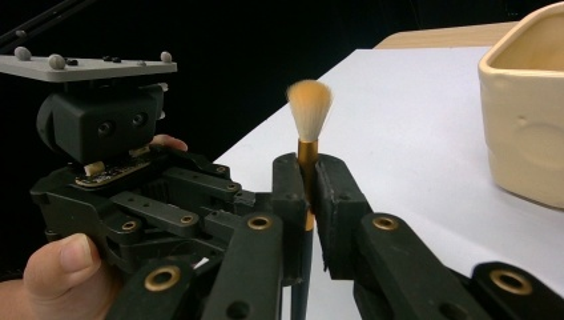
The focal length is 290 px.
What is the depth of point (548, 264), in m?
0.179
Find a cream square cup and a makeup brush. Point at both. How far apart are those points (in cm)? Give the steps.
Cream square cup: at (522, 63), depth ≈ 20.1 cm
Makeup brush: at (307, 94), depth ≈ 9.5 cm
Difference in the image plane ≈ 16.6 cm
Depth difference = 20.1 - 9.5 = 10.6 cm
Distance = √(difference in the image plane² + depth difference²) = √(16.6² + 10.6²) = 19.7 cm
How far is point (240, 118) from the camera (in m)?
1.222
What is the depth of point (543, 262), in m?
0.181
